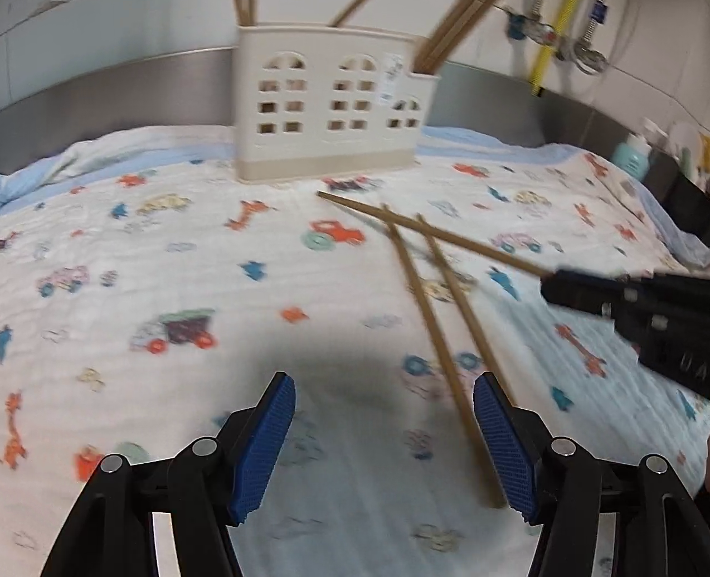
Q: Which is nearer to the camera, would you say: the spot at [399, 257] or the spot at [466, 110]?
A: spot at [399, 257]
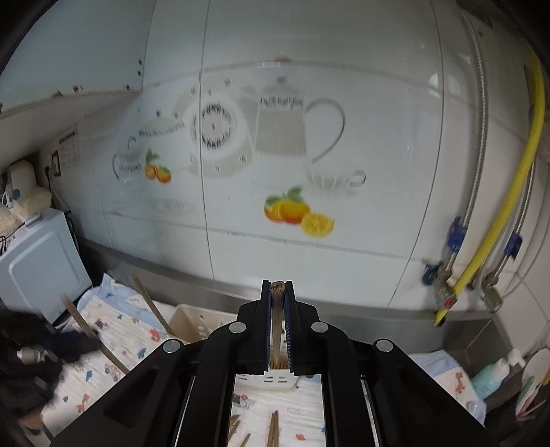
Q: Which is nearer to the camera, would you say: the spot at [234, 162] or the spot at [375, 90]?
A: spot at [375, 90]
